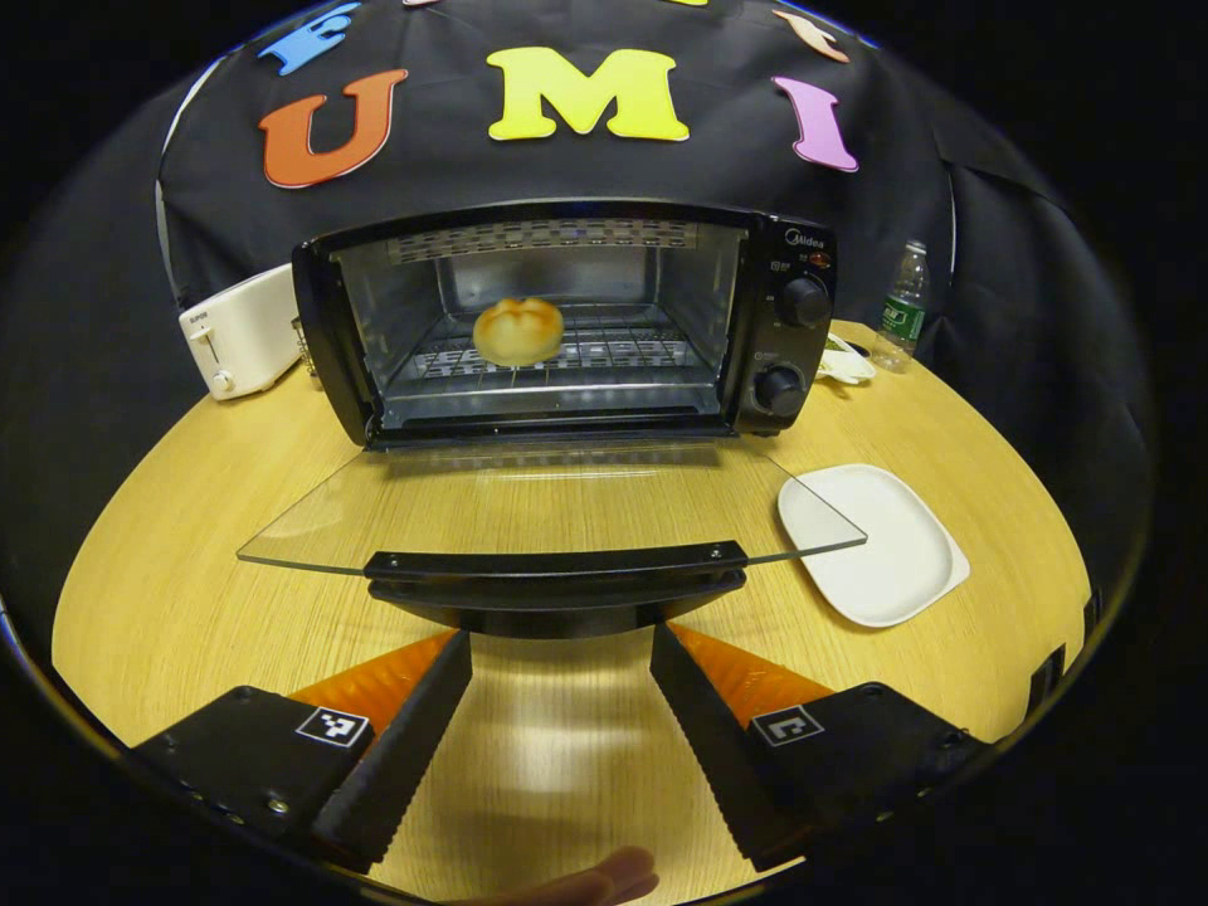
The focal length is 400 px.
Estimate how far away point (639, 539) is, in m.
0.221
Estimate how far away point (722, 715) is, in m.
0.078
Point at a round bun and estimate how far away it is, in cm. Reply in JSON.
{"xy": [514, 331], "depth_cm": 26.7}
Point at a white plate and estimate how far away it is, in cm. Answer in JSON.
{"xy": [882, 580], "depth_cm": 17.7}
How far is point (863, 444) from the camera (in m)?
0.279
